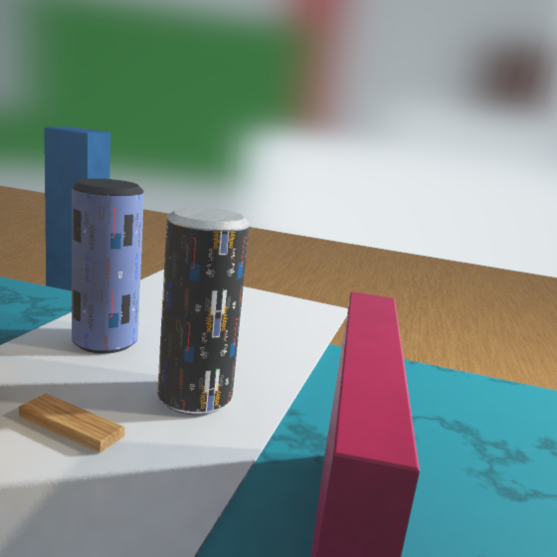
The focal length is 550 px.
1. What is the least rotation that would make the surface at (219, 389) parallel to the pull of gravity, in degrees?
0
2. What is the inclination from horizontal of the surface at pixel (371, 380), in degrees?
0
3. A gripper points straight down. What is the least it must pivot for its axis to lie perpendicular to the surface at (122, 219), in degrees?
90
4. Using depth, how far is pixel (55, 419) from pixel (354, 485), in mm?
236
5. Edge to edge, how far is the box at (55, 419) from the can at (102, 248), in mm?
77
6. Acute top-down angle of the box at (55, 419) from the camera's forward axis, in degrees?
66
